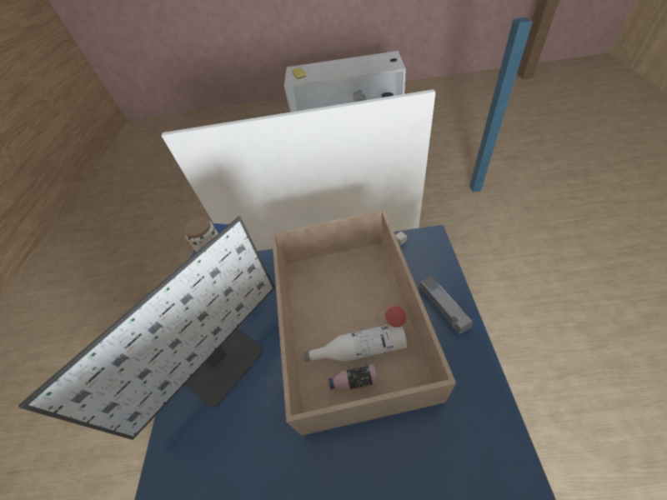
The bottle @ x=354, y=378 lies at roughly 90 cm from the camera.
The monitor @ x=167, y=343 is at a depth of 80 cm.
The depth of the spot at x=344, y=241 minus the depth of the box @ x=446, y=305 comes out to 19 cm.
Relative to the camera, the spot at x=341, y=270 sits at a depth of 119 cm.
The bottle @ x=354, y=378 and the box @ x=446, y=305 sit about 37 cm from each other.
